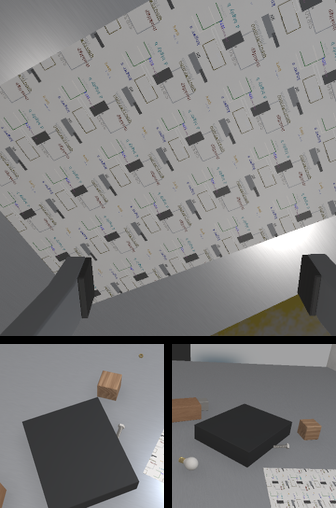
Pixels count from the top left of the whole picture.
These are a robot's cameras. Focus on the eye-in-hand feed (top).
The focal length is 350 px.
The axial distance from the jaws to the sheet of paper at (179, 136) is 5.2in.
To be aimed dead at the sheet of paper at (179, 136), I should move in my camera view up.
